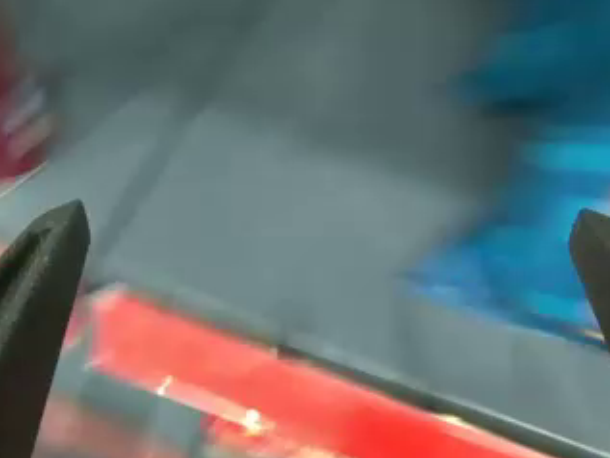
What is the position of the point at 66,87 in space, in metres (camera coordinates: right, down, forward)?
(-0.136, -0.081, 0.357)

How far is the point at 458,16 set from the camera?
0.40 m

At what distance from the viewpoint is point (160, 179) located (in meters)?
0.33

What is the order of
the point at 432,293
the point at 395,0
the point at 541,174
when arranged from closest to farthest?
the point at 541,174
the point at 432,293
the point at 395,0

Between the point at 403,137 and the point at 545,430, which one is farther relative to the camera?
the point at 403,137

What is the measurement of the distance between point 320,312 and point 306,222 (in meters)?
0.05

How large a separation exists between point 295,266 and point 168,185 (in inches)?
3.16

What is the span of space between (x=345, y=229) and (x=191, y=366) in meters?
0.10

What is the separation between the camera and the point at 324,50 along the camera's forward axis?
0.38 metres

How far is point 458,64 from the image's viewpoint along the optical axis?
37.9cm

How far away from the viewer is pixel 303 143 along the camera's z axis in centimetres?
34.4

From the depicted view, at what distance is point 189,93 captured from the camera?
35.9 cm

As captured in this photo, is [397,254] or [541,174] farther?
[397,254]

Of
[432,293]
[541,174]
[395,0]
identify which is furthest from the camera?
[395,0]

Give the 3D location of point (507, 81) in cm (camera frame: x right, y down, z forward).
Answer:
(10.8, -7.9, 34.2)

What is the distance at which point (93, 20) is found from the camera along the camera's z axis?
0.39m

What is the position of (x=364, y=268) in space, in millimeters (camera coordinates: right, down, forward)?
(29, 19, 306)

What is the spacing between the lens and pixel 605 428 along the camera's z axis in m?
0.27

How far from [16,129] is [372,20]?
0.22m

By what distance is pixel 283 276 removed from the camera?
0.989 feet

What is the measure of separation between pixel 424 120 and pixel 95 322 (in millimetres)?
207

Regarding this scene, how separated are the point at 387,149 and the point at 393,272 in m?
0.07

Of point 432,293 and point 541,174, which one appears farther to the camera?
point 432,293
